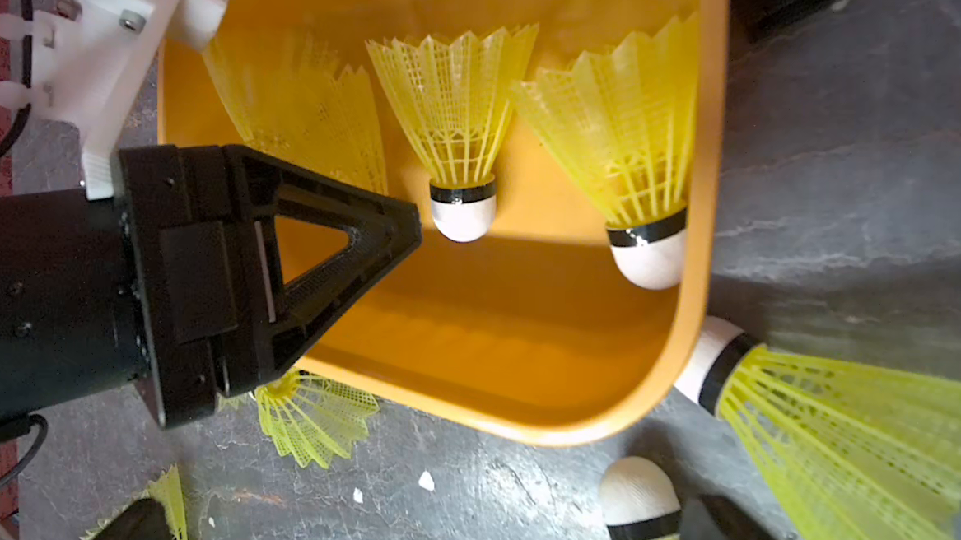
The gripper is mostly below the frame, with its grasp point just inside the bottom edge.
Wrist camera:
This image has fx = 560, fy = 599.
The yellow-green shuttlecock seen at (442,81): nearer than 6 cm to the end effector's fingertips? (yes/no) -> no
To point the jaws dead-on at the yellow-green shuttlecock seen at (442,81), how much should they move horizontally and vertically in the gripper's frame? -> right by 0.5 cm / up by 4.0 cm
